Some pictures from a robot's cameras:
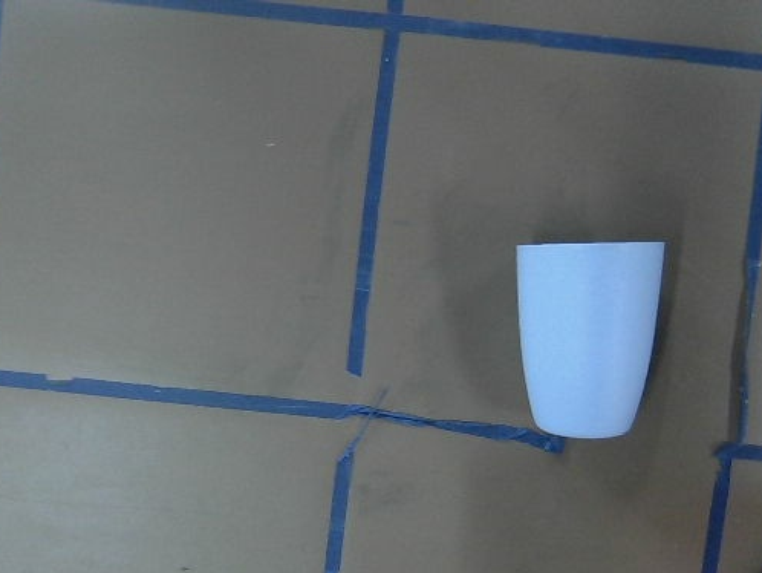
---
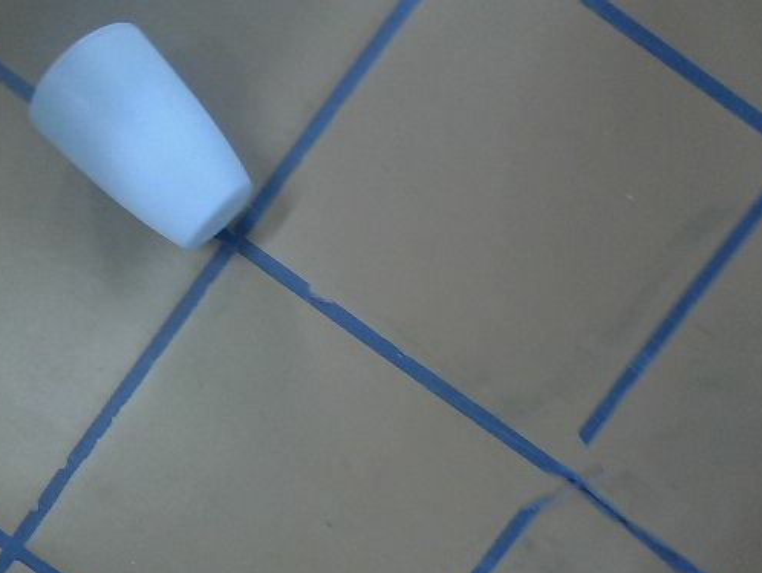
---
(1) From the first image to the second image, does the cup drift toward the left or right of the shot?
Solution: left
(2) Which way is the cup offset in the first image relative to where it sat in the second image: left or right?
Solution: right
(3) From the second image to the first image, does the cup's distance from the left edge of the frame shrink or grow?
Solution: grow
